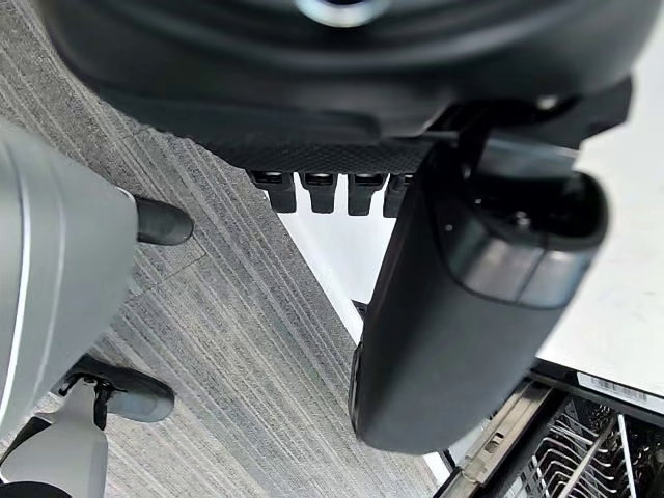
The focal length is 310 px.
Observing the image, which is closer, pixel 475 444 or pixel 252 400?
pixel 475 444

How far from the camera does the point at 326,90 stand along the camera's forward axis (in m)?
0.044

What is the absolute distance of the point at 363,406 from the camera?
2.81 inches

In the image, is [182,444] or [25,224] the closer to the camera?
[25,224]

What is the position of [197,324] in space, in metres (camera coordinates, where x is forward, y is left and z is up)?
(0.542, 0.263, -0.110)

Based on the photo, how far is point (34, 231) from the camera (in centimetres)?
15.5

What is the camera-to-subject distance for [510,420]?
27.9 centimetres

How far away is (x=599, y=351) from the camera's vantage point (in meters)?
0.214

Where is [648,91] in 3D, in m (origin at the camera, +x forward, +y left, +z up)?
(0.117, -0.118, 0.066)

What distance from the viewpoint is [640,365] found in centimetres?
19.4

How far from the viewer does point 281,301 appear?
1.996 ft

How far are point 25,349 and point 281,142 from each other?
0.180 meters

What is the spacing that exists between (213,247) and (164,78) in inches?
21.37

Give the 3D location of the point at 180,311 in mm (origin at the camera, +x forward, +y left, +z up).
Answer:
(527, 286, -85)

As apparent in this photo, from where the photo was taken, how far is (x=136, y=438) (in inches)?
20.26

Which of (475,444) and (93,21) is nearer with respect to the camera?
(93,21)

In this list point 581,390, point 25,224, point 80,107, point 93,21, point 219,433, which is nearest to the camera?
point 93,21

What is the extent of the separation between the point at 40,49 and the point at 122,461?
0.644 m

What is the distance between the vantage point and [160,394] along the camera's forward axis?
0.513 meters

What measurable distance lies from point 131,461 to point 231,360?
223mm

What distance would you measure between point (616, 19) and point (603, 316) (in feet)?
0.694

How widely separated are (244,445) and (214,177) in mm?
510

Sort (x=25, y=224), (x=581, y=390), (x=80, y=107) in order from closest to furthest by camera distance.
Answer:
(x=25, y=224) < (x=581, y=390) < (x=80, y=107)
